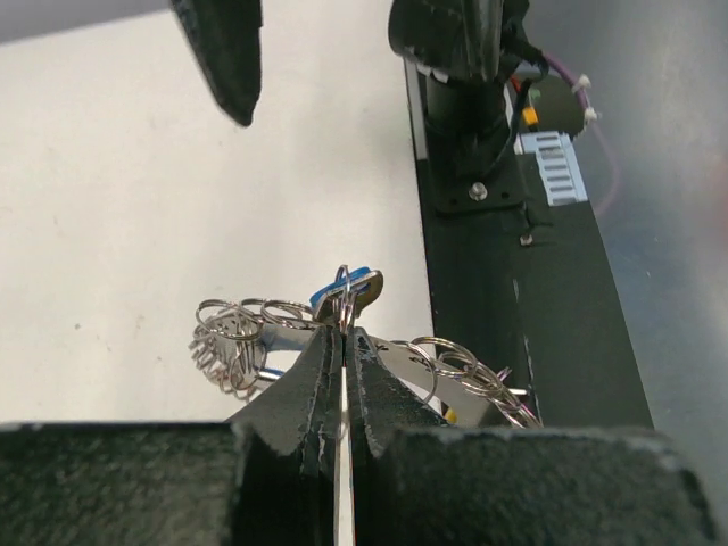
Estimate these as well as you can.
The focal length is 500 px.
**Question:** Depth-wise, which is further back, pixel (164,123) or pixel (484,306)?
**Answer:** Pixel (164,123).

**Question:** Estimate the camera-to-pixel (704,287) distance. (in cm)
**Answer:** 34.3 cm.

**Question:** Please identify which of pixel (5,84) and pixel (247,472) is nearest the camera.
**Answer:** Pixel (247,472).

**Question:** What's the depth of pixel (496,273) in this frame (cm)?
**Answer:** 36.9 cm.

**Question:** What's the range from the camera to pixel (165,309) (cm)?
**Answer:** 39.7 cm.

